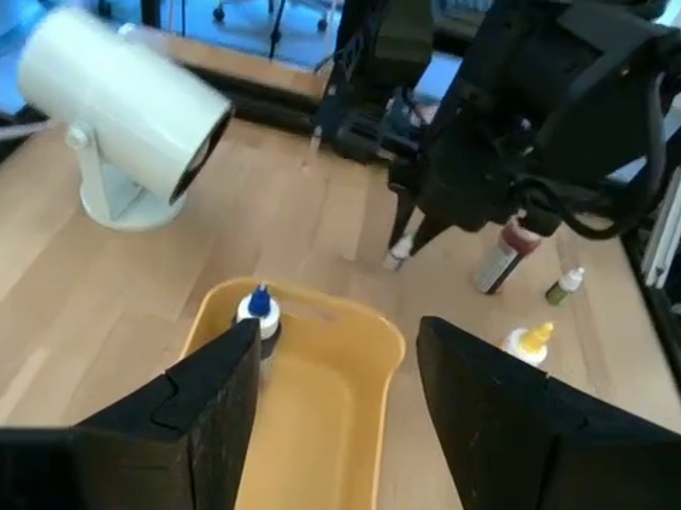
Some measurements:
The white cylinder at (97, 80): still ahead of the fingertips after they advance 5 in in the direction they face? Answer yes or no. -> Yes
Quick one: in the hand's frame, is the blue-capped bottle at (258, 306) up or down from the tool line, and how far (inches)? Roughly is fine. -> Down 3 in
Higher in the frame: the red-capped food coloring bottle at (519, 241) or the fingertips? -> The red-capped food coloring bottle at (519, 241)
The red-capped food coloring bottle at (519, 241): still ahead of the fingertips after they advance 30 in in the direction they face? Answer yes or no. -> No
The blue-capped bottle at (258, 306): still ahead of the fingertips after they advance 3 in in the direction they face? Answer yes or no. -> Yes
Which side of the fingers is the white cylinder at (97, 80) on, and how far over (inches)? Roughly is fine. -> Left 7 in
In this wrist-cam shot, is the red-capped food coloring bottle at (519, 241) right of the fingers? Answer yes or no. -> Yes
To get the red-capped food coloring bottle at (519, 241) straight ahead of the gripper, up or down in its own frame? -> Down
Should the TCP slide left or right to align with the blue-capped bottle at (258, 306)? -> Left
